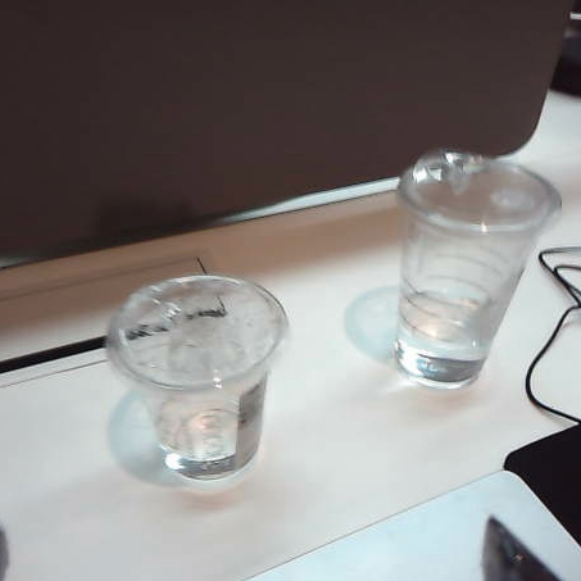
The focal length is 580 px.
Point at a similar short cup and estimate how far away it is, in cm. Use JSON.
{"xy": [195, 340], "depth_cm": 30.0}
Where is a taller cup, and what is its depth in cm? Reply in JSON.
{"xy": [477, 210], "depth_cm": 33.5}
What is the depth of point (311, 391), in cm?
41.5
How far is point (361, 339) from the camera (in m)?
0.46
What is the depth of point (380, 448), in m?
0.38
